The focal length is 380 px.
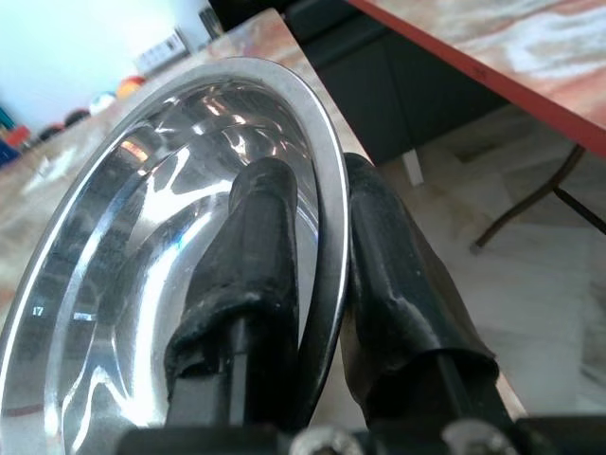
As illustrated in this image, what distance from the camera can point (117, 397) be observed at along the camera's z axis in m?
0.148

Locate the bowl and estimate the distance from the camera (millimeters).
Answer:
[123, 256], 170 millimeters

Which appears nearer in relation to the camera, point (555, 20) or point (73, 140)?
point (555, 20)

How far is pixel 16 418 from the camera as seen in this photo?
5.41 inches

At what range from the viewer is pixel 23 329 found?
15.0 centimetres

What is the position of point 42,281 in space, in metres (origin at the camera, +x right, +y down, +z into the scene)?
(-0.106, 0.024, 0.157)

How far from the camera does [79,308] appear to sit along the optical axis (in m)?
0.160

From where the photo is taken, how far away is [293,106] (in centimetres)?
9.3

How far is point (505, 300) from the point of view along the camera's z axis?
2.788 ft

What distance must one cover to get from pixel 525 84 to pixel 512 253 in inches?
31.22

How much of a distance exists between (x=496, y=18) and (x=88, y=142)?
0.666 metres

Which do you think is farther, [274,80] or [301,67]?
[301,67]

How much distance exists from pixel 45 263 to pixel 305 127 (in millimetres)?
134

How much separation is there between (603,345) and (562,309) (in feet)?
0.295

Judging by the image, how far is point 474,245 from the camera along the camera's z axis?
942 millimetres

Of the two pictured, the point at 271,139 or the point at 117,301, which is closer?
the point at 271,139

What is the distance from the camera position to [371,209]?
2.62 inches

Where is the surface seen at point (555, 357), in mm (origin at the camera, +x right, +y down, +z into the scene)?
(518, 277, 778)
